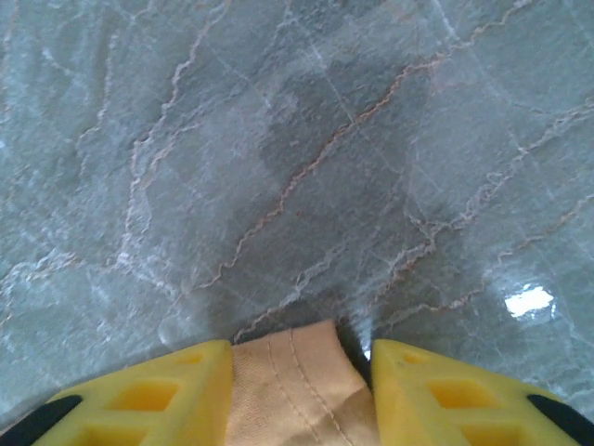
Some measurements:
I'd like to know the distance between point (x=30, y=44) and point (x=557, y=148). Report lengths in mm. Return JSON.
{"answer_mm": 120}

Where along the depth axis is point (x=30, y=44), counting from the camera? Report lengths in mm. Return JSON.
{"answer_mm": 84}

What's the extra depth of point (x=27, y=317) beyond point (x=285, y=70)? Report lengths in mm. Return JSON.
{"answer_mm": 30}

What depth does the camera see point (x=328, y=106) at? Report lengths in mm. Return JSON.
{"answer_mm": 79}

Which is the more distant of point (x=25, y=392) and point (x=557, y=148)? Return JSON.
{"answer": "point (x=25, y=392)"}

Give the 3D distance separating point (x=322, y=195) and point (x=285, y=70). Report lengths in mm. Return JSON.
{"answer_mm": 29}

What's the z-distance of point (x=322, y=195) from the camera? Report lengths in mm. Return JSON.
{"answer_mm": 85}

